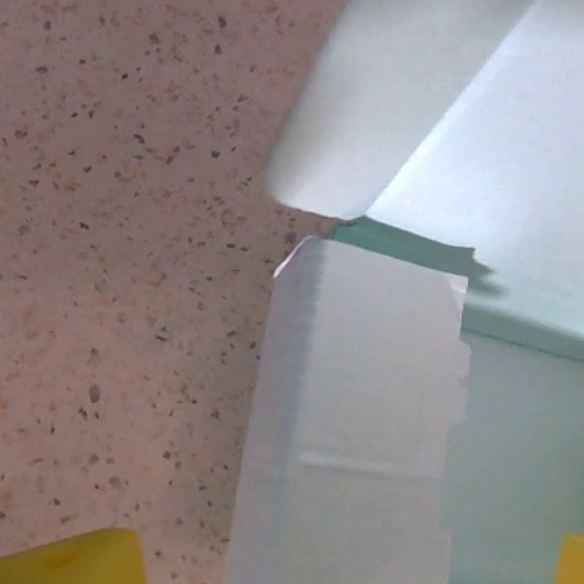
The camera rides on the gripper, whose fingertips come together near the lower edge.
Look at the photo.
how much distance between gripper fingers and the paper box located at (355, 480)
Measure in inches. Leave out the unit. 1.4
